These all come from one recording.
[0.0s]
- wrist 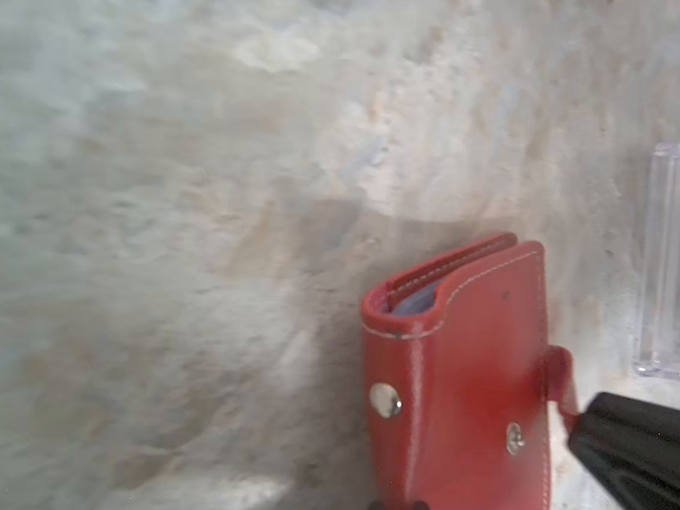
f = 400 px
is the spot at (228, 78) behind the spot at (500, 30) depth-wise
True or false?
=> False
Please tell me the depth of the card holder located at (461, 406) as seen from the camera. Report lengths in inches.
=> That's 3.7 inches.
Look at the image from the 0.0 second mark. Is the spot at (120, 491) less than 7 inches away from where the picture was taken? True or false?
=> True
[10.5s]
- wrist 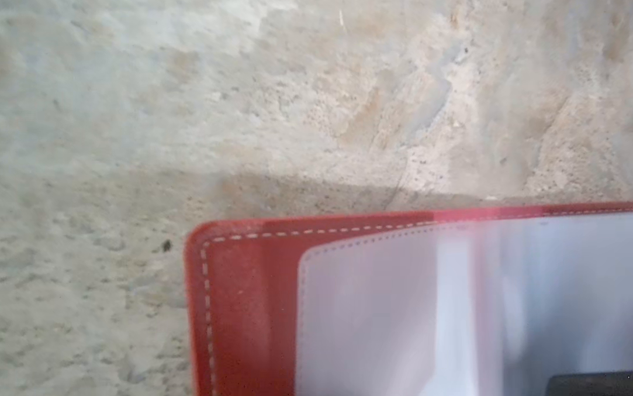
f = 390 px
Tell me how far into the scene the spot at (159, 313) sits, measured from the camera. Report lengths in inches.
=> Estimated at 3.4 inches.
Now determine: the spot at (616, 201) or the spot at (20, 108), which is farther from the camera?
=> It's the spot at (616, 201).
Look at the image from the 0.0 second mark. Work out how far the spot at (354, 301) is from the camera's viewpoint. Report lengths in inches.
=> Looks like 3.8 inches.
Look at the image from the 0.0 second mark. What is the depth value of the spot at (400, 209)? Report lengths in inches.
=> About 4.0 inches.
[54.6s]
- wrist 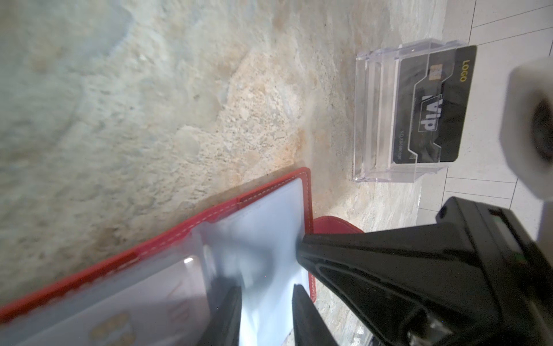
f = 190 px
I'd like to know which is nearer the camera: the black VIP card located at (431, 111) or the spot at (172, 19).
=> The spot at (172, 19), by the look of it.
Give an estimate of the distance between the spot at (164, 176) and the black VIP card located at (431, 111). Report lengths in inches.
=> I'd say 8.8 inches.
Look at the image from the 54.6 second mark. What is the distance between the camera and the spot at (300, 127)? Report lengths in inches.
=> I'd estimate 4.7 inches.
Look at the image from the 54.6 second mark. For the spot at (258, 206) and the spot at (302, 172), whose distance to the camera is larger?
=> The spot at (302, 172) is deeper.
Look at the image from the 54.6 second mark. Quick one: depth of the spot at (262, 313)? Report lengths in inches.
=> Somewhere near 4.4 inches.
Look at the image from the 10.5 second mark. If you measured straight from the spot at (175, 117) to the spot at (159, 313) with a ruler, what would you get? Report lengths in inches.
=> It comes to 1.5 inches.
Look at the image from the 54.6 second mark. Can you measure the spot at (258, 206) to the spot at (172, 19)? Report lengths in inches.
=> They're about 3.0 inches apart.
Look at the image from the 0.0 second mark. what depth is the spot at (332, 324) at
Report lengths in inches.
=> Approximately 3.7 inches.
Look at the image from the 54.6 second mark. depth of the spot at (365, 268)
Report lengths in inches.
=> The depth is 3.8 inches.
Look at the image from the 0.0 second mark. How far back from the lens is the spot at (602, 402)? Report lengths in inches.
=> Somewhere near 4.2 inches.
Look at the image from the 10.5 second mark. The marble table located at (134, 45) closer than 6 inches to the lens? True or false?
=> True
